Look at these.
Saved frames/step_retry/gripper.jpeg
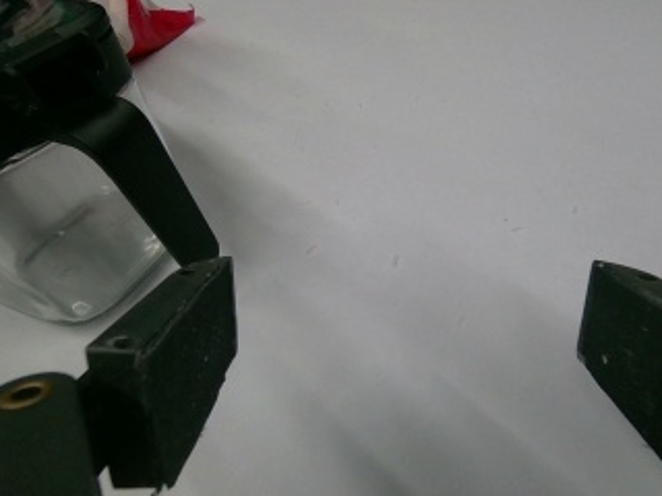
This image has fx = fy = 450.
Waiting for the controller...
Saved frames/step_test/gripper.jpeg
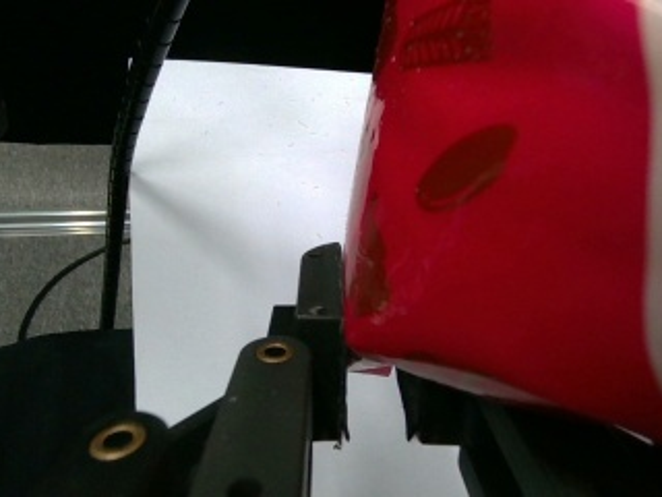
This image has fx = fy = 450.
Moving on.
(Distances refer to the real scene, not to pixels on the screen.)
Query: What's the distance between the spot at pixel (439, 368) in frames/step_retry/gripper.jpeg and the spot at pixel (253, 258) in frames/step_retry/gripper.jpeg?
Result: 0.085m
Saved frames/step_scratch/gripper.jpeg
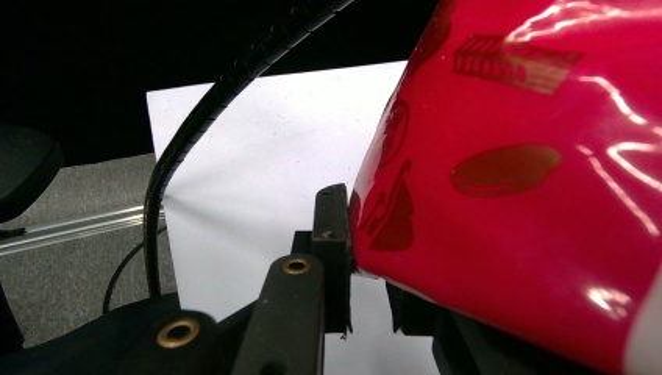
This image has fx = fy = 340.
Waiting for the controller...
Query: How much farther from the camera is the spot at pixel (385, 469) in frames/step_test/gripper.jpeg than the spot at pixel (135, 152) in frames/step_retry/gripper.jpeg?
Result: 0.037m
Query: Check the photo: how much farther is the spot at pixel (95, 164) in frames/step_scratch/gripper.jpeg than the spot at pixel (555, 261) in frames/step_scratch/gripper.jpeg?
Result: 1.253m
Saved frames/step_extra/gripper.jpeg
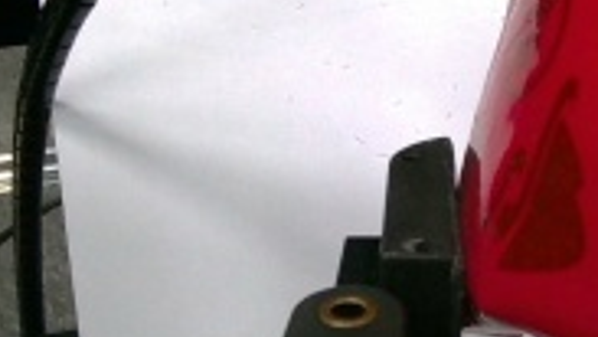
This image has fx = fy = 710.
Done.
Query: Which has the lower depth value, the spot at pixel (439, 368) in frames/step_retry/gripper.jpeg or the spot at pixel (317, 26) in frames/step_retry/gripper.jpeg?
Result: the spot at pixel (439, 368) in frames/step_retry/gripper.jpeg
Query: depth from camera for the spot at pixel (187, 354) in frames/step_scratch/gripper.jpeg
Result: 0.051m
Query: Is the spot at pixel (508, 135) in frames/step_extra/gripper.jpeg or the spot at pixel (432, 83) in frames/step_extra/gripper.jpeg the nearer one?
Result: the spot at pixel (508, 135) in frames/step_extra/gripper.jpeg
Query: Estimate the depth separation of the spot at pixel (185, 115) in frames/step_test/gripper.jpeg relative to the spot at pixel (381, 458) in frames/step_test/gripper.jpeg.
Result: 0.134m
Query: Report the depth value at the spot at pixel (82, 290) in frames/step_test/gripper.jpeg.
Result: 0.991m
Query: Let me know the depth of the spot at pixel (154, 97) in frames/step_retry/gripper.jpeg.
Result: 0.292m
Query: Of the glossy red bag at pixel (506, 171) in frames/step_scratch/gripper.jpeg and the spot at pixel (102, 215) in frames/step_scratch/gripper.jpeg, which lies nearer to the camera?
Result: the glossy red bag at pixel (506, 171) in frames/step_scratch/gripper.jpeg
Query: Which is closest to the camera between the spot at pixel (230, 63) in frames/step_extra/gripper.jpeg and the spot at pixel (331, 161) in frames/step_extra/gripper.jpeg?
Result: the spot at pixel (331, 161) in frames/step_extra/gripper.jpeg
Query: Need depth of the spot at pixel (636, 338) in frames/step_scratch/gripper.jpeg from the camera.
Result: 0.046m
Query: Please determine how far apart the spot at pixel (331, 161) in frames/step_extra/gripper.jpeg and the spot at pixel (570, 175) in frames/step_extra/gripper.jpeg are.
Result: 0.180m
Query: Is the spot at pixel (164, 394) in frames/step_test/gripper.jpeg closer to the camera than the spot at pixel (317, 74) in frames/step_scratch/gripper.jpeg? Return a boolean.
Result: true
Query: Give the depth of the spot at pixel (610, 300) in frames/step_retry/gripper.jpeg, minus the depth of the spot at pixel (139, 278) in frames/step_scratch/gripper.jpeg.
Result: -0.881m
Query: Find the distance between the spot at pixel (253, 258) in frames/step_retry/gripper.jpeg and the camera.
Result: 0.181m
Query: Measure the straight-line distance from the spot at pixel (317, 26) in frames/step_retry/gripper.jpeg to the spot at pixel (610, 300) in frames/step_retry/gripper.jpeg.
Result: 0.319m
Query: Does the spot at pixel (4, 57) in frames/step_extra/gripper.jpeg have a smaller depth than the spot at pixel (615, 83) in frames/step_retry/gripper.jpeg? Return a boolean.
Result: false
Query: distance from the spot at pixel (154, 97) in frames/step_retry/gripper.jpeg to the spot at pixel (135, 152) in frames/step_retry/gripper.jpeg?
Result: 0.189m
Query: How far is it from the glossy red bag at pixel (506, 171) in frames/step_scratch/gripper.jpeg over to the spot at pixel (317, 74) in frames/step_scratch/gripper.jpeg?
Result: 0.384m
